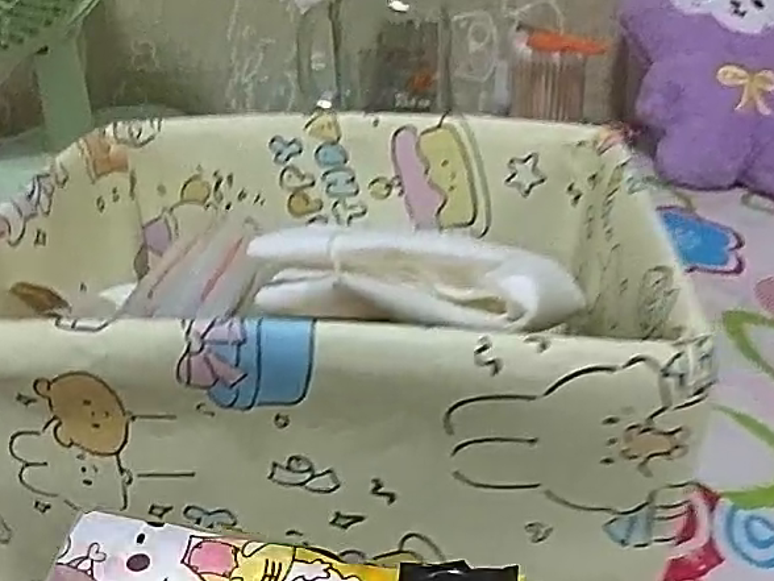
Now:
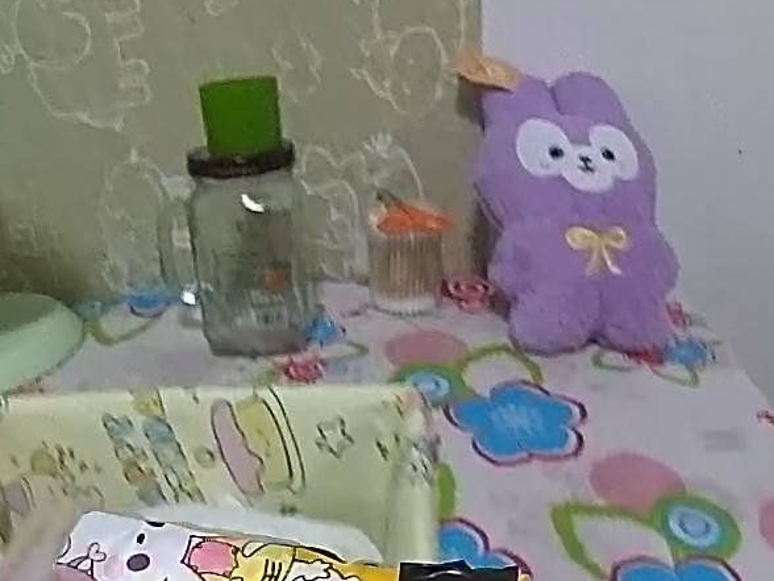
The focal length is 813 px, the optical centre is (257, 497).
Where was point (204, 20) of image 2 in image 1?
out of view
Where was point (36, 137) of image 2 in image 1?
out of view
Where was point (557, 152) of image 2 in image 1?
out of view
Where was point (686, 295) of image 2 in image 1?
out of view
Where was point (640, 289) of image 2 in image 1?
out of view
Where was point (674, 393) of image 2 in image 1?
out of view
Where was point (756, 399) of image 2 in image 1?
out of view
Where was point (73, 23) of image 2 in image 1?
out of view
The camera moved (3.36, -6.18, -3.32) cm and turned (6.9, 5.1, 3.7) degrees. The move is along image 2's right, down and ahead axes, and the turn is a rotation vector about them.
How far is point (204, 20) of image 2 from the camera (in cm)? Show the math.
In image 1: out of view, so can't triangulate
Estimated depth ≈ 53.8 cm
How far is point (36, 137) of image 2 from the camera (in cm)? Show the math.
In image 1: out of view, so can't triangulate
Estimated depth ≈ 60.0 cm
